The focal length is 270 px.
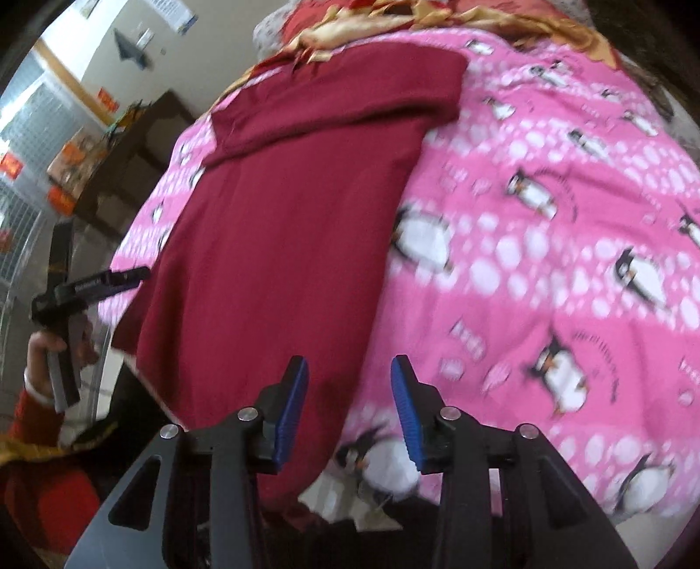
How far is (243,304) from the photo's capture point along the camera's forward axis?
208mm

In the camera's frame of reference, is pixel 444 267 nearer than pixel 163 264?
Yes

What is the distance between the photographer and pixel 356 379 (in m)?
0.147

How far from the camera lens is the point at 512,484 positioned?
5.0cm

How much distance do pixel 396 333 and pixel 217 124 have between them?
0.484m

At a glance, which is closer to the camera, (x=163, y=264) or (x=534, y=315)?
(x=534, y=315)

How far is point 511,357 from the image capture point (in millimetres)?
129

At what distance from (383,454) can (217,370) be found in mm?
140

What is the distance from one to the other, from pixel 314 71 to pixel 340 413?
0.445 meters

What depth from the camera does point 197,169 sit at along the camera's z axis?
16.18 inches

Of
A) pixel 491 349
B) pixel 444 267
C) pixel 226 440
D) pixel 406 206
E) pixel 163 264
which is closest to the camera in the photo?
pixel 226 440

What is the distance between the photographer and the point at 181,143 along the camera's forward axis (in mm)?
527

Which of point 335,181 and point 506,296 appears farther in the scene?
point 335,181

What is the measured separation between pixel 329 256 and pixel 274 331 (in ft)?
0.214

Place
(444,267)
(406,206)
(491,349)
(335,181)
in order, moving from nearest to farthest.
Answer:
(491,349)
(444,267)
(406,206)
(335,181)

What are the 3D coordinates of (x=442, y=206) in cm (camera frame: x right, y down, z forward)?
(6.7, -6.3, 18.1)

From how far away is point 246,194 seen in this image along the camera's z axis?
284mm

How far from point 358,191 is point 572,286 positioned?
172mm

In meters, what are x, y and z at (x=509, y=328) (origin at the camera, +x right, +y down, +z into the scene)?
(0.092, 0.020, 0.136)

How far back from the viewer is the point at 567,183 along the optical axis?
15.3 cm

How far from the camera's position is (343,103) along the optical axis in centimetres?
24.8

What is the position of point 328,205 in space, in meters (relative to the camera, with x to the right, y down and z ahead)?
(-0.019, -0.074, 0.216)

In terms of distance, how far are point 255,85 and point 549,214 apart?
50.4cm
